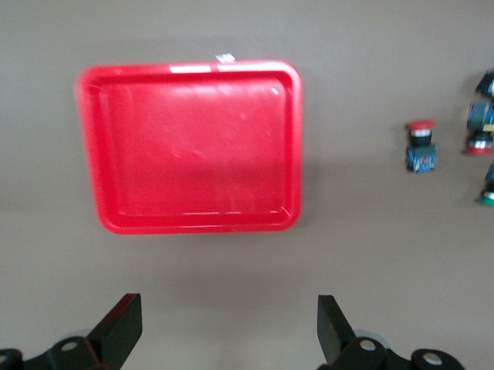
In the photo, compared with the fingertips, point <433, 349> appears lower.
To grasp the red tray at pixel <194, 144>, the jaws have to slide left.
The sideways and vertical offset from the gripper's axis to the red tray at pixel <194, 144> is 7.9 cm to the left and 10.5 cm up.
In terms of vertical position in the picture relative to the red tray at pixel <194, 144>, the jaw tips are further down.
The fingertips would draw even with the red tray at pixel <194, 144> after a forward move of 33.1 cm.
